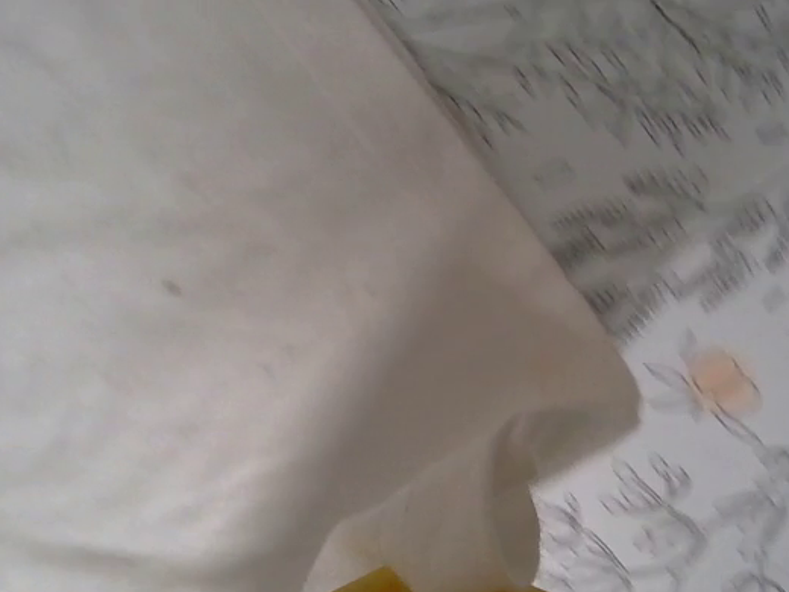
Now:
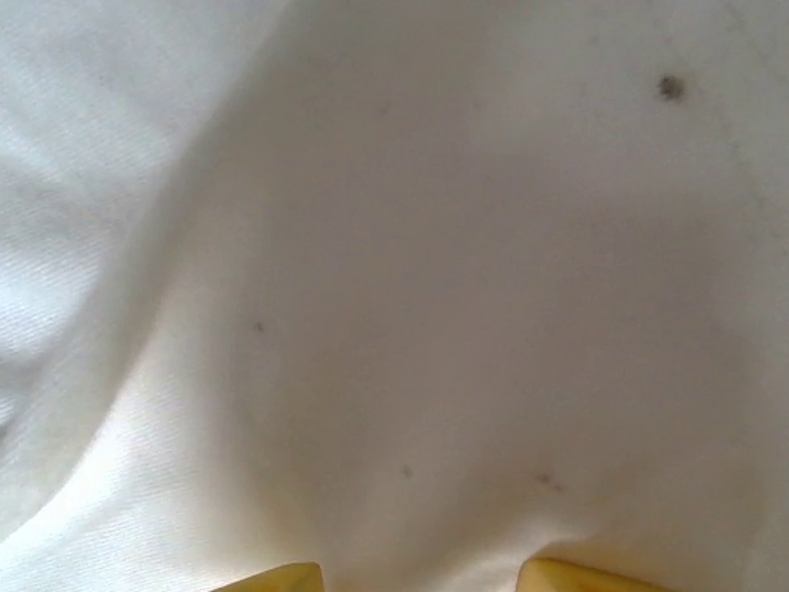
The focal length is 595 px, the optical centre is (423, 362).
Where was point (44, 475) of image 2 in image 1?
[13, 298]
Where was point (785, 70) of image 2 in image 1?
out of view
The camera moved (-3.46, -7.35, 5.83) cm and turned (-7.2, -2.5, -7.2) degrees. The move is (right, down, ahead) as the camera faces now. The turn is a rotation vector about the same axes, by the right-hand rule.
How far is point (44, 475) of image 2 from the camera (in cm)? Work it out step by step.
In image 1: (13, 298)
Lens distortion: small
Without the rotation = (13, 298) rotated by (7.2, 2.5, 7.2) degrees = (56, 174)
Disparity in y = 174 − 475 = -301 px
Pixels from centre = 174 − 362 = -188 px
Depth = (focal length × move down − pixels from centre × move ahead) / disparity = (595 × (-7.35) − (-188) × 5.83) / (-301) = (-4373.25 − (-1096.04)) / (-301) = -3277.21 / (-301) = 10.9 cm
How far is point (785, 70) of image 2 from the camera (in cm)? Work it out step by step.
In image 1: out of view, so can't triangulate
Depth by eye ≈ 6.3 cm
